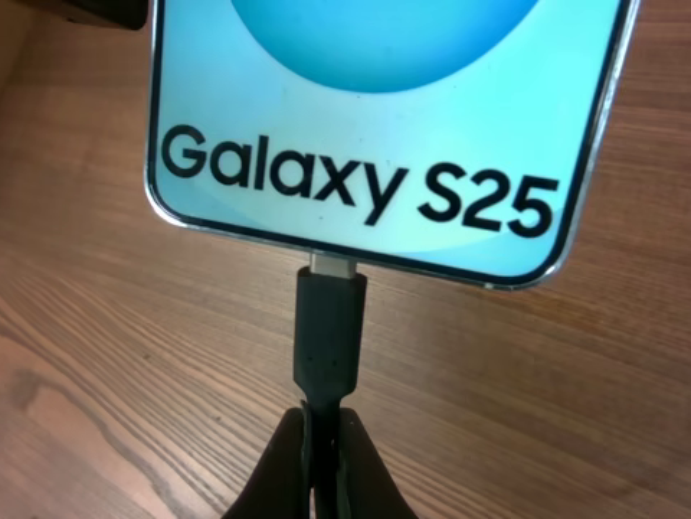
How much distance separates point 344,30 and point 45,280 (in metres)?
0.583

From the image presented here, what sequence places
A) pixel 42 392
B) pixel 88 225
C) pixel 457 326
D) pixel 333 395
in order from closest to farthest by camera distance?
pixel 333 395 < pixel 457 326 < pixel 42 392 < pixel 88 225

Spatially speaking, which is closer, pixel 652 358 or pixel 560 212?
pixel 560 212

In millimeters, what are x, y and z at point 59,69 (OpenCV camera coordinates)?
(-404, -268, 635)

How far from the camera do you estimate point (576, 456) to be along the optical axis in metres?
0.292

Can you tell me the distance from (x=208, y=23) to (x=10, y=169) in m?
0.709

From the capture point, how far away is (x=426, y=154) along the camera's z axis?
6.9 cm

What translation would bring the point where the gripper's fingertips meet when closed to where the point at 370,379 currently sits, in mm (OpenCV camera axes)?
(23, 56, 257)

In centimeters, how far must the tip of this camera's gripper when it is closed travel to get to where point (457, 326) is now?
25.8

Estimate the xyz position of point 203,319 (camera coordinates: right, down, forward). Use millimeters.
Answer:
(-131, 55, 425)

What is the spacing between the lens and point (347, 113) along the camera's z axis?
69 millimetres

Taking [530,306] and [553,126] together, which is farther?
[530,306]

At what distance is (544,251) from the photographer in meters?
0.068

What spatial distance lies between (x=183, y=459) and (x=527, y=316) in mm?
305

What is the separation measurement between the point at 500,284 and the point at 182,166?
53mm

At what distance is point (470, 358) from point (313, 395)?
10.30 inches

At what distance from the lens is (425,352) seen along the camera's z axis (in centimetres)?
34.2

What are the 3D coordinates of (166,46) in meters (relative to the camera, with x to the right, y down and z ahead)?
(-0.028, -0.034, 0.072)

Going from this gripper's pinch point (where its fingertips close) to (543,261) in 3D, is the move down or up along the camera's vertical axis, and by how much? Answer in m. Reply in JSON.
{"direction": "up", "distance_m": 0.034}

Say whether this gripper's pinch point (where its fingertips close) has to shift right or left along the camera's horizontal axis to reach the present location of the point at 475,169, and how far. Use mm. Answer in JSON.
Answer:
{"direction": "right", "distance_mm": 24}

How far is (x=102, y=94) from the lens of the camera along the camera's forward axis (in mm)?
580

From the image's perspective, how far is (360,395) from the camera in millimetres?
352

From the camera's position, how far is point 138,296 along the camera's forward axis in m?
0.464

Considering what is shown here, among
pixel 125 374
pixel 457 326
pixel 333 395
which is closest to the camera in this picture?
pixel 333 395

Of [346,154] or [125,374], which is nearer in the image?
[346,154]

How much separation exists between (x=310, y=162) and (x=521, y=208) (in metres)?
0.032

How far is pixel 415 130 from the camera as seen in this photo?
0.224ft
